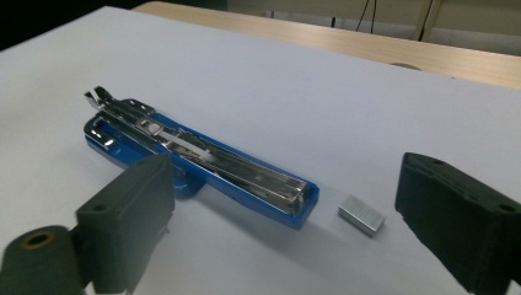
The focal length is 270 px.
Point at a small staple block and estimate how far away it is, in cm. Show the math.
Pixel: (361, 216)
Edges: (342, 203), (379, 228)
Span in pixels = √((379 − 342)² + (228 − 203)²) = 45 px
Physical span ≈ 2.5 cm
Distance = focal length × physical span / span in pixels = 270 × 2.5 / 45 = 15.0 cm
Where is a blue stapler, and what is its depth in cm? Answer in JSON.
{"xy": [203, 166], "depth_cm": 16.4}
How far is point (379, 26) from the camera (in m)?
1.272
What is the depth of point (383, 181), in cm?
17.8
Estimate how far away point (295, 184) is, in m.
0.137
